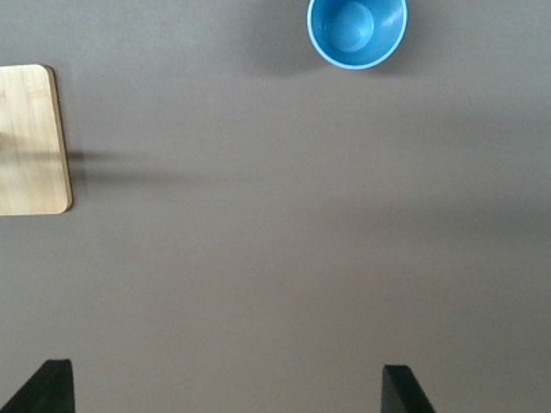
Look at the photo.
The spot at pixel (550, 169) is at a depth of 54.5 cm.
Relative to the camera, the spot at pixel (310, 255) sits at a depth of 58.2 cm.
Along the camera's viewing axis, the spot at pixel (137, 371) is 63.3 cm out.
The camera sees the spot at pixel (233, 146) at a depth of 55.5 cm.
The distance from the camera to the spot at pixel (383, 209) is 56.5 cm.
